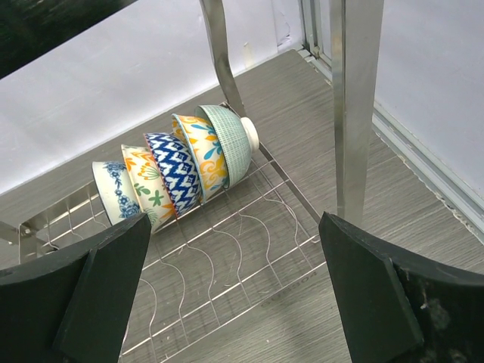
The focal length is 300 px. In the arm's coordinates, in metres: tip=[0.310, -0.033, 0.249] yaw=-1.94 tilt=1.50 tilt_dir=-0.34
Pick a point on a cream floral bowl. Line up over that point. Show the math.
Cream floral bowl: at (148, 185)
Going straight down, the gripper lands at: (299, 318)
Gap right in the picture ≈ -0.136 m
Gap up in the picture ≈ 0.120 m
Picture right, in the arm's axes = (cos(yaw), sin(yaw)) = (cos(-1.94), sin(-1.94)) = (-0.361, -0.933)
Picture up, in the arm's axes = (-sin(yaw), cos(yaw)) = (0.933, -0.361)
Move = gap right × picture right + gap up × picture up = -0.136 × (-0.361, -0.933) + 0.120 × (0.933, -0.361) = (0.161, 0.084) m
Goal = tip + move = (0.310, -0.033) + (0.161, 0.084) = (0.471, 0.051) m
Length of the move = √(0.161² + 0.084²) = 0.182 m
Already lined up (within 0.02 m)? 0.182 ≥ 0.02, so no
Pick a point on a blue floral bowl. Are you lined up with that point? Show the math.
Blue floral bowl: at (172, 155)
Going straight down, the gripper lands at: (299, 318)
Gap right in the picture ≈ -0.105 m
Gap up in the picture ≈ 0.150 m
Picture right, in the arm's axes = (cos(yaw), sin(yaw)) = (cos(-1.94), sin(-1.94)) = (-0.361, -0.933)
Picture up, in the arm's axes = (-sin(yaw), cos(yaw)) = (0.933, -0.361)
Move = gap right × picture right + gap up × picture up = -0.105 × (-0.361, -0.933) + 0.150 × (0.933, -0.361) = (0.178, 0.044) m
Goal = tip + move = (0.310, -0.033) + (0.178, 0.044) = (0.488, 0.011) m
Length of the move = √(0.178² + 0.044²) = 0.183 m
Lined up (within 0.02 m)? 0.183 ≥ 0.02, so no
